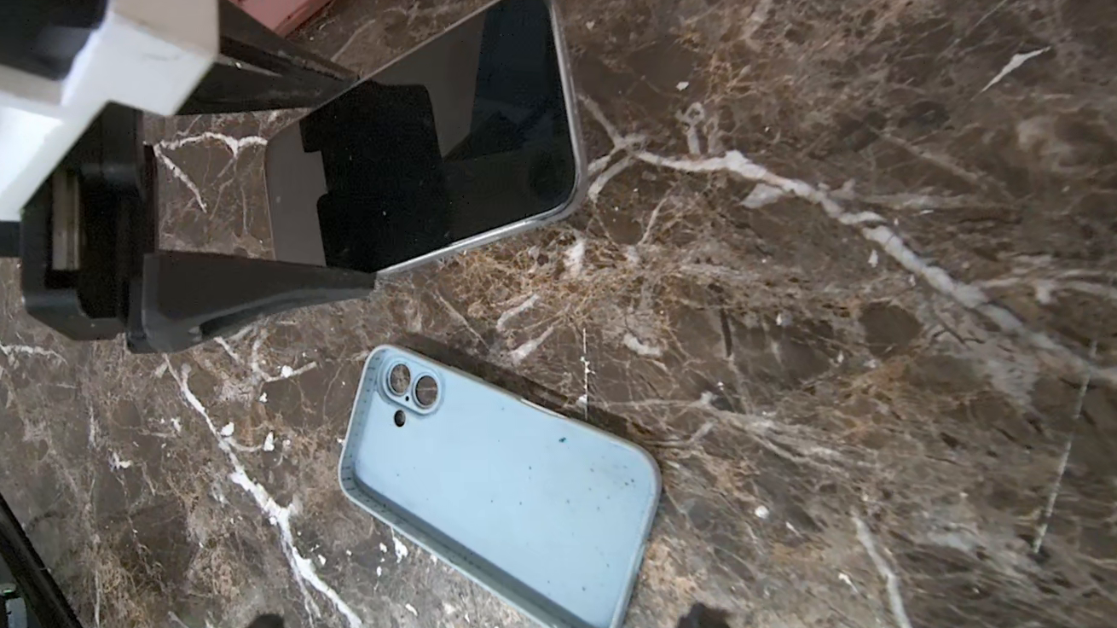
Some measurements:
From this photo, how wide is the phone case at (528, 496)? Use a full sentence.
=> The real width of the phone case at (528, 496) is roughly 0.076 metres.
